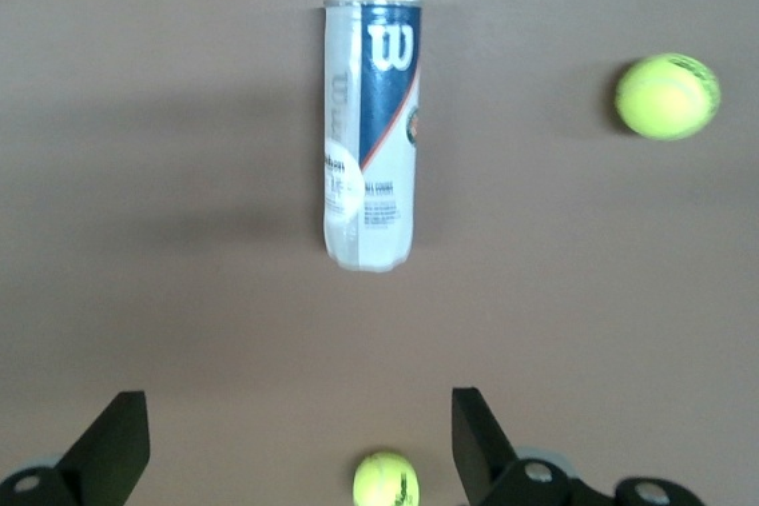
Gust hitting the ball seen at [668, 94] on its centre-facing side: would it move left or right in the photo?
Right

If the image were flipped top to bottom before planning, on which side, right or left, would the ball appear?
Right

